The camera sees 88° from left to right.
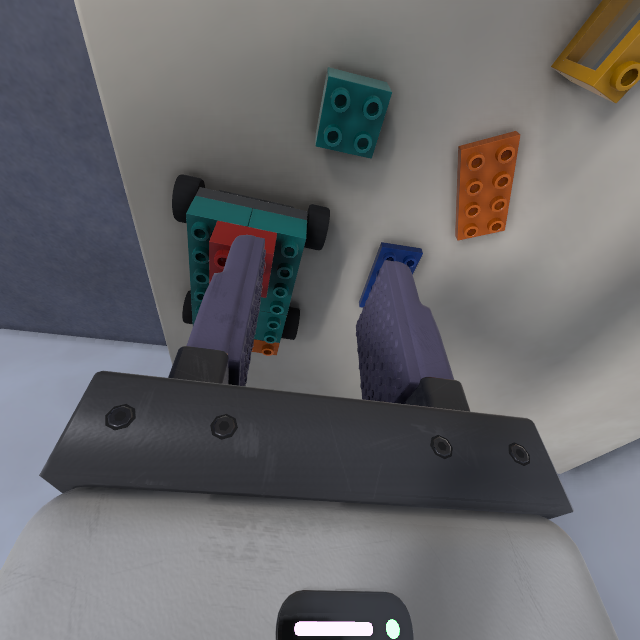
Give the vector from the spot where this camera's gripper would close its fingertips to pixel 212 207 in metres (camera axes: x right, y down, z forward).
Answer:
(-0.057, -0.048, 0.049)

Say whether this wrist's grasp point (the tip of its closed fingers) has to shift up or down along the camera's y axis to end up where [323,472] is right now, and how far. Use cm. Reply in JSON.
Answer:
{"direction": "down", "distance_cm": 4.0}

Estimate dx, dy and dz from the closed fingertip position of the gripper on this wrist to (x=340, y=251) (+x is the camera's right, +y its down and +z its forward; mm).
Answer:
(17, -39, 119)

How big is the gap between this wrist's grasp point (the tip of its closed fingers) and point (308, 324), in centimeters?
18.2

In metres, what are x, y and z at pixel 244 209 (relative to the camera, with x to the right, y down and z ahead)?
(-0.043, -0.062, 0.186)

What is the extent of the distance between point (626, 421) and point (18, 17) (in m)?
1.368

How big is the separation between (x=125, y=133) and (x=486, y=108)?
203 millimetres

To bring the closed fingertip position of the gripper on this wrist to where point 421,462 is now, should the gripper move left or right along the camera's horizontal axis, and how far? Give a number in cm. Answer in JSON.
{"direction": "right", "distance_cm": 2.1}

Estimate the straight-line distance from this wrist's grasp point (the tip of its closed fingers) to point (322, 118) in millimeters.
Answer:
96

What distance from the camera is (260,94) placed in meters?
0.175

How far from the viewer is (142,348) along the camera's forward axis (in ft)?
5.043

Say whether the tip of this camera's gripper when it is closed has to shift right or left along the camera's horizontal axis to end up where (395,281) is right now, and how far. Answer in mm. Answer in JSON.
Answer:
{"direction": "right", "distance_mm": 27}

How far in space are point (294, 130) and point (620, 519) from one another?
74.5cm

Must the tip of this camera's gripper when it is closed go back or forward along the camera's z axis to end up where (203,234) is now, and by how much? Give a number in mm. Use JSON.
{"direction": "forward", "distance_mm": 48}

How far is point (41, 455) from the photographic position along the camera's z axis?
1.177 metres

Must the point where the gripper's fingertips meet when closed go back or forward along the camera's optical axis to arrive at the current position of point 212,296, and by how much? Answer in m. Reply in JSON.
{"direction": "back", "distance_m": 0.041}

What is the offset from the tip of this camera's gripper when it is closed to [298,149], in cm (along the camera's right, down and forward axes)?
(-1.1, -8.8, 6.5)

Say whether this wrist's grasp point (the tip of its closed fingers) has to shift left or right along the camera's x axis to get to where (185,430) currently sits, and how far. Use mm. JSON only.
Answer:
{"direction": "left", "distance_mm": 22}

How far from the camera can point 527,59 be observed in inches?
6.45

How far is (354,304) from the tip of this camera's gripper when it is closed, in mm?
164
